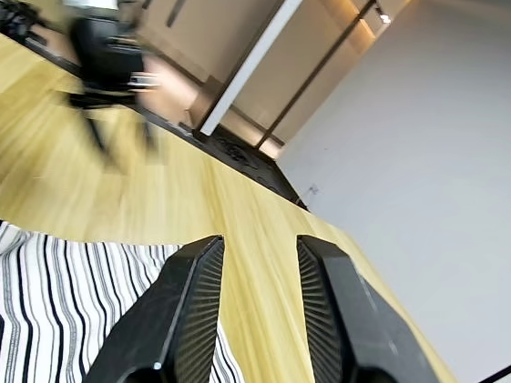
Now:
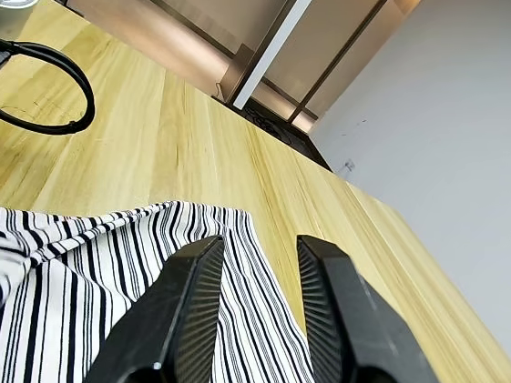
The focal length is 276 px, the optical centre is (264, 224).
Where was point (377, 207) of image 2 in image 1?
[331, 233]
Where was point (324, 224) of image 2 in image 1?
[274, 252]
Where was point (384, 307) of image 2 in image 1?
on the gripper
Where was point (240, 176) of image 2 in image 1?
[188, 209]
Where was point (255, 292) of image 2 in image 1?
hidden
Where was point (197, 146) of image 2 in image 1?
[145, 180]
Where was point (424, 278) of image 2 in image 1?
hidden
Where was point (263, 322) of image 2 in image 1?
hidden
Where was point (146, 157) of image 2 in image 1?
[86, 194]
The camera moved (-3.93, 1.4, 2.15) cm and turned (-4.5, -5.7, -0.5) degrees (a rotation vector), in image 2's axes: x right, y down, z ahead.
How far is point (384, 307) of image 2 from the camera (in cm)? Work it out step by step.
In image 1: it moves with the camera, so can't triangulate
Depth ≈ 6.3 cm
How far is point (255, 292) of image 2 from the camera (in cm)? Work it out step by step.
In image 1: hidden, so can't triangulate
Depth ≈ 28.5 cm
